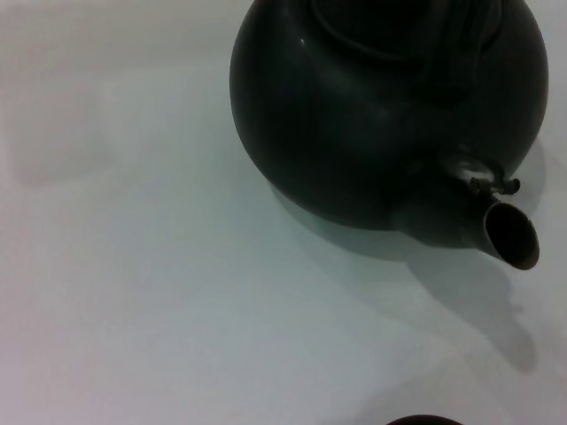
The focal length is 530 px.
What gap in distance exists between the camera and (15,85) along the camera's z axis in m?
0.276

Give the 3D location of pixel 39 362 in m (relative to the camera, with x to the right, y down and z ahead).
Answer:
(-0.092, 0.055, 0.199)

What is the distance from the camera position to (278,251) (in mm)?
226

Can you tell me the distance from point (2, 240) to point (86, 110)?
0.252 ft

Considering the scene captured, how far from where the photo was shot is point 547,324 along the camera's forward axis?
21.0 cm

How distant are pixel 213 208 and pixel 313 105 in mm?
77

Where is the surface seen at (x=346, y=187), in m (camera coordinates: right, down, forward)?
(0.020, -0.009, 0.186)

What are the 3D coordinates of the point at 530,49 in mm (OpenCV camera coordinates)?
(85, -58, 191)

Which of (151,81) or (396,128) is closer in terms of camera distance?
(396,128)

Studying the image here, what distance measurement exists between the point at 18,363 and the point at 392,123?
0.159 m

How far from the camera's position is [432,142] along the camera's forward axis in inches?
6.82

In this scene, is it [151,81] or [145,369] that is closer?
[145,369]

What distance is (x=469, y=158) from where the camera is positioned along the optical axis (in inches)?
6.41

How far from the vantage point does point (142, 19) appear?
305 millimetres

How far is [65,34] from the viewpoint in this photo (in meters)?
0.297

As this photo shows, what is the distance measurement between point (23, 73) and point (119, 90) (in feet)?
0.172

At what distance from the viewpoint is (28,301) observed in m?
0.212

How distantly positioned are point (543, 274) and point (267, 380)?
120mm

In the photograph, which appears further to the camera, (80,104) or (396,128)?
(80,104)

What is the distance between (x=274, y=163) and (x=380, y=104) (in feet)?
0.152

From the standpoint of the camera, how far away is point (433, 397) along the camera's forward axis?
19.4 centimetres
